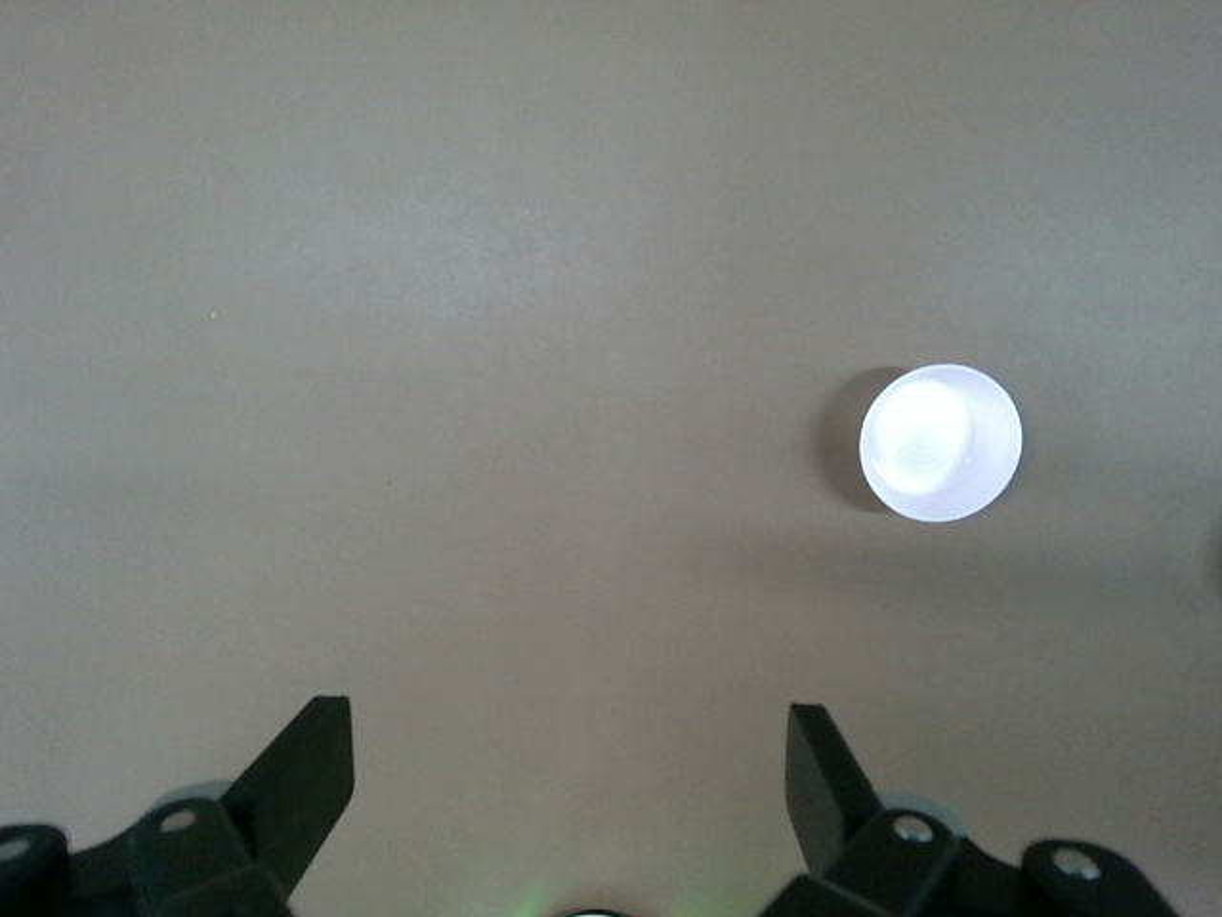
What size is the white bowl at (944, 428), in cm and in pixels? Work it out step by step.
True size ≈ 11.8 cm
Edges: (860, 443), (1020, 443)
Size in pixels = 1020 - 860 = 160 px
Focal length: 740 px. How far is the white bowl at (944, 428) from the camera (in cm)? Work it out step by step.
Depth = focal length * true size / size in pixels = 740 * 11.8 / 160 = 54.6 cm
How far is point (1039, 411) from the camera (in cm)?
59.1
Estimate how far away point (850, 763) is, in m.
0.13
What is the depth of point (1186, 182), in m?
0.55
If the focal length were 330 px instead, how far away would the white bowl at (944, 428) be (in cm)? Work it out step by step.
Depth = focal length * true size / size in pixels = 330 * 11.8 / 160 = 24.3 cm
